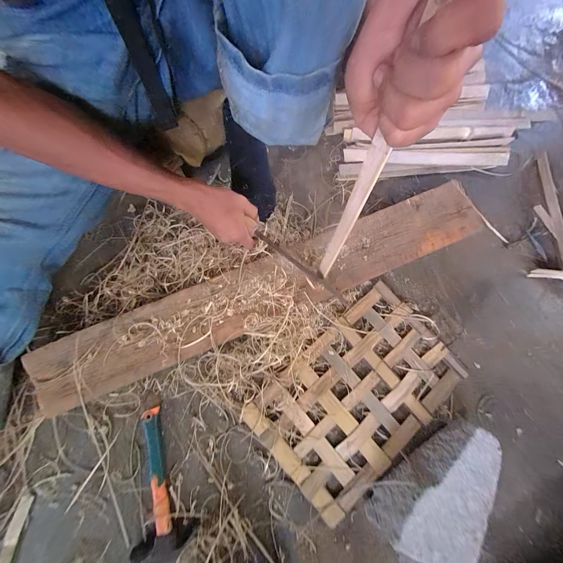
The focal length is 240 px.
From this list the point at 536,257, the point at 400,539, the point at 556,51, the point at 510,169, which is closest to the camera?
the point at 400,539

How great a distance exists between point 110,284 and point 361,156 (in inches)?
22.04

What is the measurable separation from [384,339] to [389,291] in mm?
91

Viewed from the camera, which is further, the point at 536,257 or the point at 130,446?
the point at 536,257

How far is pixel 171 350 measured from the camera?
0.396 metres

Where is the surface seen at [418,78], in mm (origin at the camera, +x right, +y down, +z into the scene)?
(83, -122, 144)

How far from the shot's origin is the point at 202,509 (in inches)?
14.84

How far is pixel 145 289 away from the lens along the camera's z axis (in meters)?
0.444

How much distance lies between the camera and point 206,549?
37.1cm

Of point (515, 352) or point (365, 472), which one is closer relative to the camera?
point (365, 472)

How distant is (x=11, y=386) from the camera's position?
403 mm

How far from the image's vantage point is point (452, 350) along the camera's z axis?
17.53 inches

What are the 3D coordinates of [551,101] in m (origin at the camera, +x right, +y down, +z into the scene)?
(0.640, -0.427, 0.568)

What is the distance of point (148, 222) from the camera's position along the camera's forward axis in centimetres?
48.4

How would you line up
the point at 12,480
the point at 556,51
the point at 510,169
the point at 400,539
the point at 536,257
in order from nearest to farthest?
the point at 400,539 < the point at 12,480 < the point at 536,257 < the point at 510,169 < the point at 556,51

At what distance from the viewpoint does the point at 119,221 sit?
49.4cm

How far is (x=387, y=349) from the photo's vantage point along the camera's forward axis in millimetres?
442

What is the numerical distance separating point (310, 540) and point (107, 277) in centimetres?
56.9

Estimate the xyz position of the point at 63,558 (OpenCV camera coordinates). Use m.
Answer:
(-0.333, 0.424, 0.367)

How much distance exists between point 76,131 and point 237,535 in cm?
59.6

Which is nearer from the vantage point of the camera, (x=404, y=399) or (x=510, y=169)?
(x=404, y=399)

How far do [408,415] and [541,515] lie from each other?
0.808 feet

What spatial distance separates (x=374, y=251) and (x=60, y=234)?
505mm
